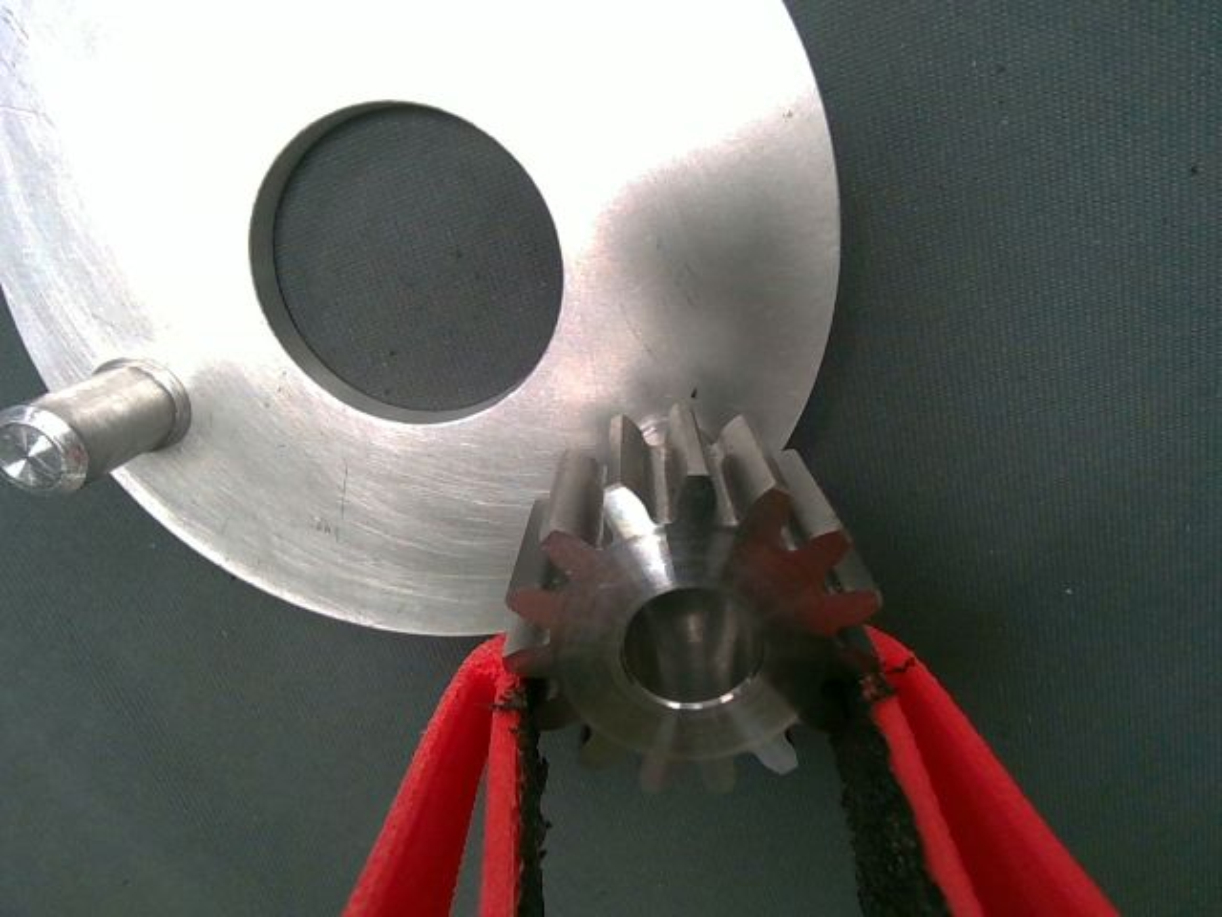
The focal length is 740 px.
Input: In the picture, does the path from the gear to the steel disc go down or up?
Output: Up.
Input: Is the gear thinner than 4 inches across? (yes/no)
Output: Yes.
